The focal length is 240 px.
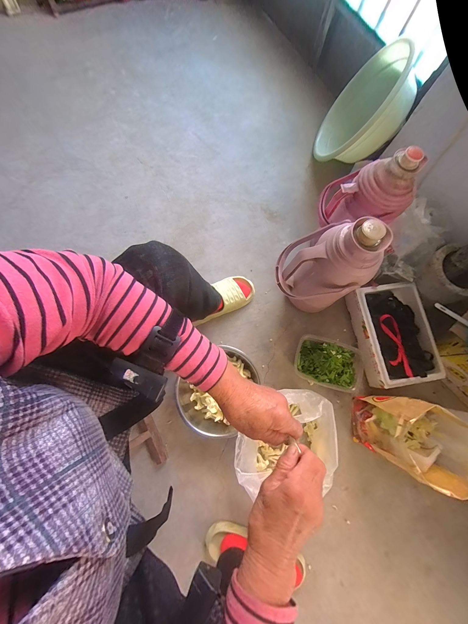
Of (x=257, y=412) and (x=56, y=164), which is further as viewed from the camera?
(x=56, y=164)

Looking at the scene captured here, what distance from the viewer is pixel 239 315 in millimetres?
818

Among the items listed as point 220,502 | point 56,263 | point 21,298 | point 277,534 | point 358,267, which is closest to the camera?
point 21,298

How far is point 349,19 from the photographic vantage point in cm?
83.5

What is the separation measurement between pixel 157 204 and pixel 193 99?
51.8 centimetres

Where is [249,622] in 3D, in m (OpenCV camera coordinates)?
(0.015, 0.301, 0.227)

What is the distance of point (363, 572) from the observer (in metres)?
0.637

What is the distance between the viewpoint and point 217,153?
0.924 metres

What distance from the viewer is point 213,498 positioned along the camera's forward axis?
26.19 inches

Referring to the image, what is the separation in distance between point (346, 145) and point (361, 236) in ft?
1.723

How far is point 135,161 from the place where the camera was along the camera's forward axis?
0.905 m

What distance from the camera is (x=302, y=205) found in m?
0.886

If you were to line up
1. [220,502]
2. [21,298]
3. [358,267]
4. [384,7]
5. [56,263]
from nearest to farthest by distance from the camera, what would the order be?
[21,298], [56,263], [358,267], [220,502], [384,7]

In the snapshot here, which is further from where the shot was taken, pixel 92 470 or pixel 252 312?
pixel 252 312

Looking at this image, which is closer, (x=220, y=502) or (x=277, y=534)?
(x=277, y=534)

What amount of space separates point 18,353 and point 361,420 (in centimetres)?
77.0

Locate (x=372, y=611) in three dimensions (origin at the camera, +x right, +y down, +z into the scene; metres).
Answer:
(0.365, 0.787, 0.619)

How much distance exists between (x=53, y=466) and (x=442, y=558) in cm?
102.1

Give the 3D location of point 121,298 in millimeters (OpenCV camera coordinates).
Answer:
(-126, -15, 263)

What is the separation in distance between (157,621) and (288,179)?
1129 mm

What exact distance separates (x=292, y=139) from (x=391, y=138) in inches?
14.53

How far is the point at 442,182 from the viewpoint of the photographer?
2.374 feet

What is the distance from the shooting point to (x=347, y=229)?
0.494m
